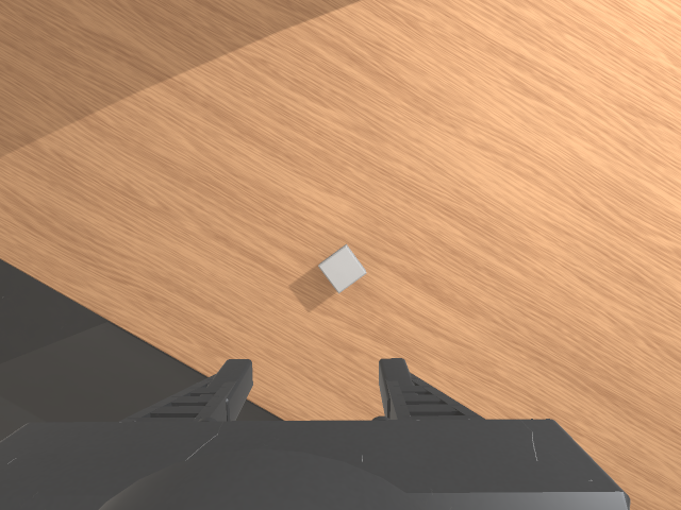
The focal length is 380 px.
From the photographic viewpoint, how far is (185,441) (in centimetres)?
6.4

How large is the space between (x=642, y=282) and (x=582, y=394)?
5.05 inches

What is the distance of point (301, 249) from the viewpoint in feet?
1.242

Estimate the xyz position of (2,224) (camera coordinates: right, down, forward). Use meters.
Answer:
(-0.339, -0.030, 0.384)

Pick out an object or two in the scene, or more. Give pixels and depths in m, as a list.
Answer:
- cube (342, 269): 0.347 m

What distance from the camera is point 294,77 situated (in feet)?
1.202

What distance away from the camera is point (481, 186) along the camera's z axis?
1.213ft

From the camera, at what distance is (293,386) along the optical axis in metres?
0.389

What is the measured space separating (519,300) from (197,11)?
0.423 metres

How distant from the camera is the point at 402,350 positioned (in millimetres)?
384

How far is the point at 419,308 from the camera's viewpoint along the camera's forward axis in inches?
14.97

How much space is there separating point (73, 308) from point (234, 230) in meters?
0.898

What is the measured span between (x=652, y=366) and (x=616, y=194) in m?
0.178

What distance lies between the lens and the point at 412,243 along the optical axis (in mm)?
376

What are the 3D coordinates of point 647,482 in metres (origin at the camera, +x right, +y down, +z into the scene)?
(0.319, 0.238, 0.388)
